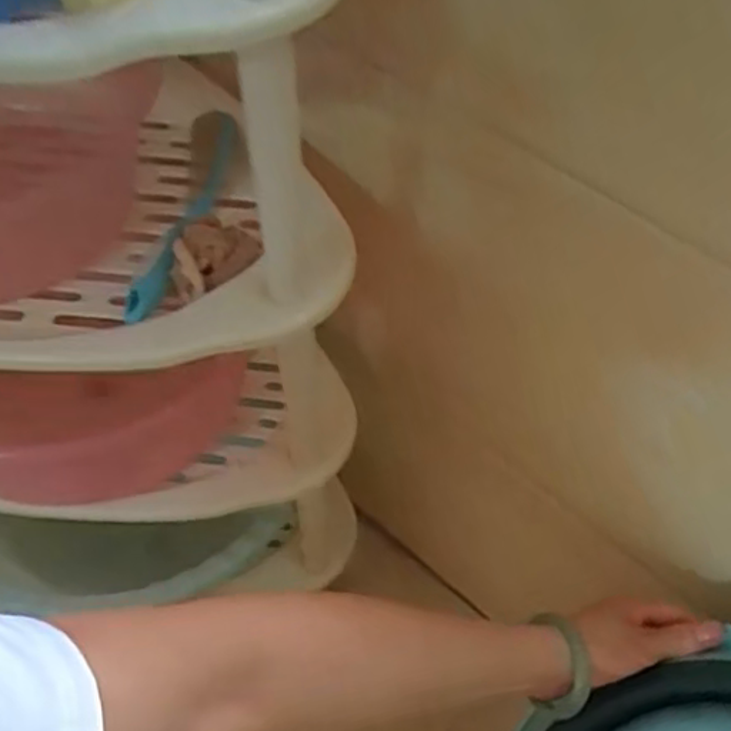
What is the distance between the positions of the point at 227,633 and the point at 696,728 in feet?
1.068

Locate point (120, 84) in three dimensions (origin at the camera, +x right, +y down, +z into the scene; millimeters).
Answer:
(-177, -203, 630)

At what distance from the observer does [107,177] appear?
0.630 m

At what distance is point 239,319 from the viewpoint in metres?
0.518

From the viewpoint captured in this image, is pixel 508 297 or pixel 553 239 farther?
pixel 508 297

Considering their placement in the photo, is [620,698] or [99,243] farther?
[99,243]

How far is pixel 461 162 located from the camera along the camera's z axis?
1.950ft

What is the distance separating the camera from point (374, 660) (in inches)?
16.31

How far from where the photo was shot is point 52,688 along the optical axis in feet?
0.839

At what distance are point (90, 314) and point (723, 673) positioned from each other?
1.550 feet

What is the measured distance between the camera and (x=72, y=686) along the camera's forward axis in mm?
262

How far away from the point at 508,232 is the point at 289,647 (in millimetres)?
373

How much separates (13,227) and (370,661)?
1.358ft

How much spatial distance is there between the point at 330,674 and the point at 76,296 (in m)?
0.316

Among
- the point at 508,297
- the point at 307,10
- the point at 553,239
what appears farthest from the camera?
the point at 508,297

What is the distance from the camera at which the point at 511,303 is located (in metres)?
0.676

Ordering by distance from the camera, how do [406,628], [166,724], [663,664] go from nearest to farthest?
1. [166,724]
2. [406,628]
3. [663,664]

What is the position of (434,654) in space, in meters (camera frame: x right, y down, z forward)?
(0.038, 0.158, 0.435)

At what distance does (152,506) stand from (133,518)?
2.0 centimetres

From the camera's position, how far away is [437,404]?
79.4cm

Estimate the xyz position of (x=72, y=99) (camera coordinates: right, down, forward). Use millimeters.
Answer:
(-224, -203, 665)

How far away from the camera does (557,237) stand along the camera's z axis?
0.608 meters

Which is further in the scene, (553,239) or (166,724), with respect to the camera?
(553,239)
